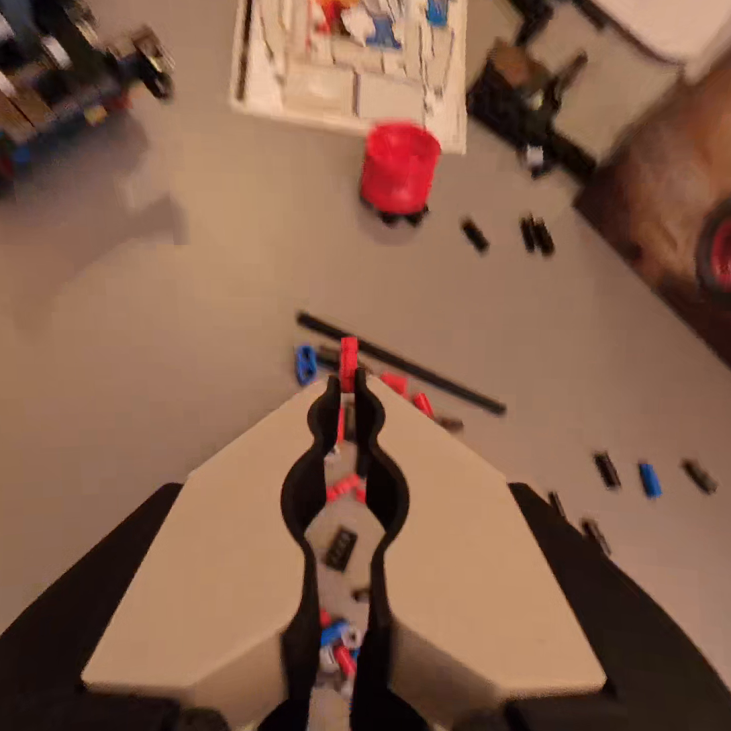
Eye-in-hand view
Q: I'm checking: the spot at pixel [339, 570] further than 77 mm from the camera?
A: Yes.
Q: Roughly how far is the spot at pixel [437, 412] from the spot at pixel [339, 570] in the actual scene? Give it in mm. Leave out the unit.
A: 77
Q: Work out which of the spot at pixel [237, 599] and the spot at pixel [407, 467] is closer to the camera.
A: spot at pixel [237, 599]
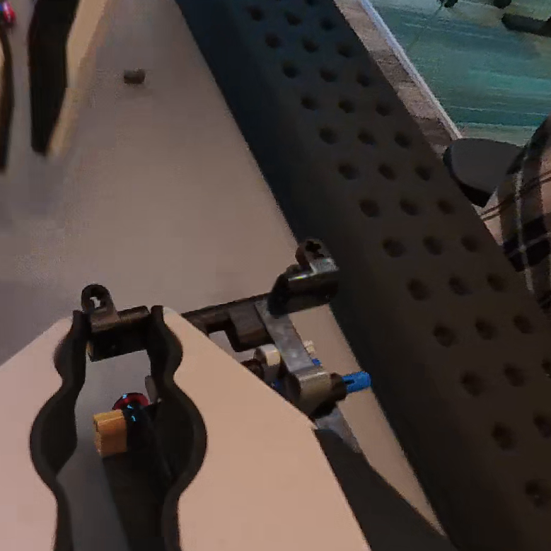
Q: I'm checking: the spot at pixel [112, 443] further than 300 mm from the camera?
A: No.
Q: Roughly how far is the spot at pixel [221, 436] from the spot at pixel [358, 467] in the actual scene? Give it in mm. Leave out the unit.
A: 21
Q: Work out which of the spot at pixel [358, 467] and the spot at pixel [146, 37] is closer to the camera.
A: spot at pixel [358, 467]
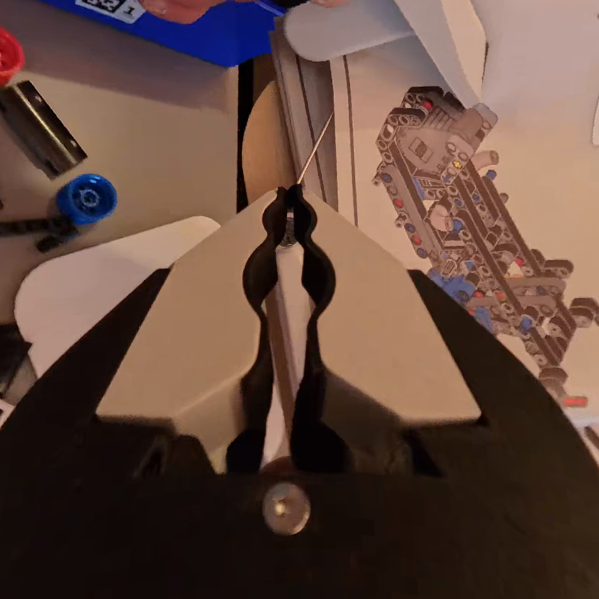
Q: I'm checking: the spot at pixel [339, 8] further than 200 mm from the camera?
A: No.
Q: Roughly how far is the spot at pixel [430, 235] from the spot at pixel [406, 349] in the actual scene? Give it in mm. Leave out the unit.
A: 87
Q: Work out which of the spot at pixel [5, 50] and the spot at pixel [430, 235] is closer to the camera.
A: spot at pixel [430, 235]
